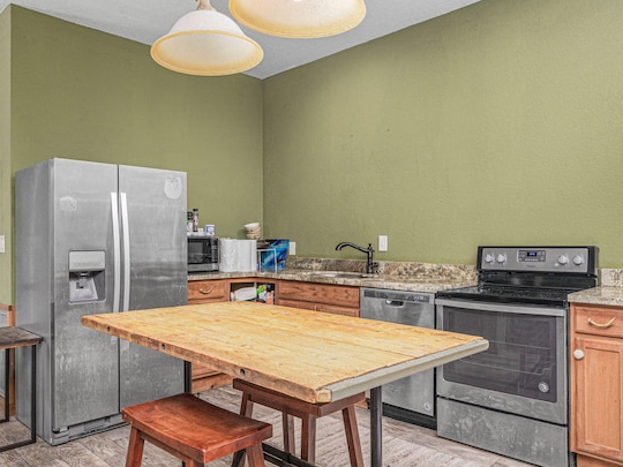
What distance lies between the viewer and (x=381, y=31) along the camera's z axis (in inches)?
156

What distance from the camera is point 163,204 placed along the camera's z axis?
11.5 feet

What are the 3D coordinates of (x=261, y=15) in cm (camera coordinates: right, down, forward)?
(-19, -81, 184)

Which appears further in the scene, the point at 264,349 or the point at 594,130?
the point at 594,130

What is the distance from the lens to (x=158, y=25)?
3908 mm

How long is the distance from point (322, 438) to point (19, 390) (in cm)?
204

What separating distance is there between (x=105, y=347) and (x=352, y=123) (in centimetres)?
263

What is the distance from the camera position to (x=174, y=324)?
1.94 metres

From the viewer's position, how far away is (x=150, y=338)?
66.5 inches

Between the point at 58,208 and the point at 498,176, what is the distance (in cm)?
283

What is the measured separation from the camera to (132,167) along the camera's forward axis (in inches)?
131

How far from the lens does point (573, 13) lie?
3037 millimetres

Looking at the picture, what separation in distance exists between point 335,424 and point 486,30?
112 inches

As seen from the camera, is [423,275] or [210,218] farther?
[210,218]

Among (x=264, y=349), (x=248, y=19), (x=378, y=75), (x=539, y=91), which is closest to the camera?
(x=264, y=349)

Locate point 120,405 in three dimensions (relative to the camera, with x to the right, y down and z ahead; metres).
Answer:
(-1.24, 1.11, 3.23)

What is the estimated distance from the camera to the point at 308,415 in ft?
6.78

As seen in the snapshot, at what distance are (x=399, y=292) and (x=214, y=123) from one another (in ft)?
8.46

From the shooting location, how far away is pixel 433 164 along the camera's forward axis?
12.3 ft

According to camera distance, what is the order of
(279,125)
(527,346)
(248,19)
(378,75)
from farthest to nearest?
(279,125) → (378,75) → (527,346) → (248,19)

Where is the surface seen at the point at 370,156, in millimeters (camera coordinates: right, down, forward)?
(498, -649, 4177)

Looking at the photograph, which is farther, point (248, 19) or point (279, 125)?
point (279, 125)

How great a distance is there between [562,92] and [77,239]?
3134 mm
